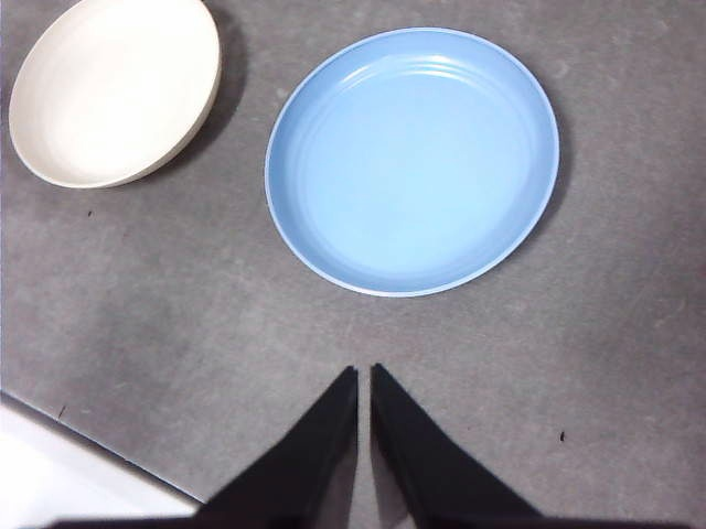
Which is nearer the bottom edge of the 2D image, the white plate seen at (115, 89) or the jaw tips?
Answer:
the jaw tips
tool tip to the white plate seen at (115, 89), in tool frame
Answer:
left: 22.0 centimeters, up: 5.5 centimeters, forward: 36.9 centimeters
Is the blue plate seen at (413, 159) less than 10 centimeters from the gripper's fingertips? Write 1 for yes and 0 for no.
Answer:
0
